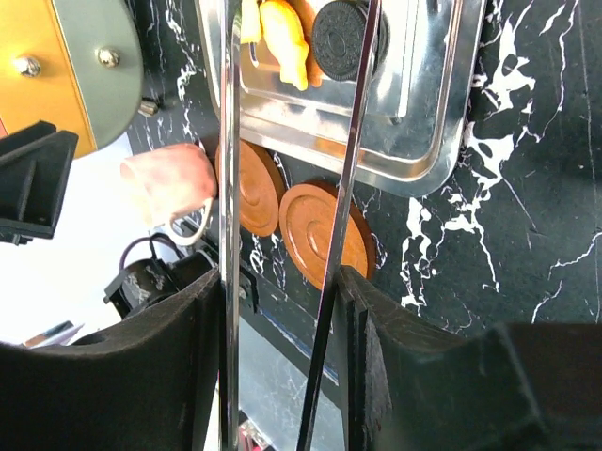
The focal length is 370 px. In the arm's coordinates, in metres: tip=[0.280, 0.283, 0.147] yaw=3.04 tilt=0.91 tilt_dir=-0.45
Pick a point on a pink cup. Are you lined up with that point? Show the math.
Pink cup: at (170, 180)
Going straight down, the gripper lands at: (443, 184)
Offset right in the picture ≈ -0.283 m
Offset up in the picture ≈ -0.093 m
Picture right, in the arm's axes = (cos(yaw), sin(yaw)) = (cos(3.04), sin(3.04)) = (-0.995, 0.101)
Picture up, in the arm's axes = (-sin(yaw), cos(yaw)) = (-0.101, -0.995)
Move = offset right × picture right + offset up × picture up = -0.283 × (-0.995, 0.101) + (-0.093) × (-0.101, -0.995) = (0.291, 0.064) m
Goal = tip + move = (0.280, 0.283) + (0.291, 0.064) = (0.571, 0.347) m
Distance to move = √(0.291² + 0.064²) = 0.298 m
Lined up (within 0.02 m)? 0.298 ≥ 0.02, so no
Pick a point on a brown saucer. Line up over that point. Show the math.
Brown saucer: at (261, 185)
Going straight down, the gripper lands at: (443, 184)
Offset right in the picture ≈ -0.179 m
Offset up in the picture ≈ -0.075 m
Picture right, in the arm's axes = (cos(yaw), sin(yaw)) = (cos(3.04), sin(3.04)) = (-0.995, 0.101)
Picture up, in the arm's axes = (-sin(yaw), cos(yaw)) = (-0.101, -0.995)
Move = offset right × picture right + offset up × picture up = -0.179 × (-0.995, 0.101) + (-0.075) × (-0.101, -0.995) = (0.186, 0.057) m
Goal = tip + move = (0.280, 0.283) + (0.186, 0.057) = (0.466, 0.340) m
Distance to move = √(0.186² + 0.057²) = 0.195 m
Lined up before moving (within 0.02 m)? 0.195 ≥ 0.02, so no
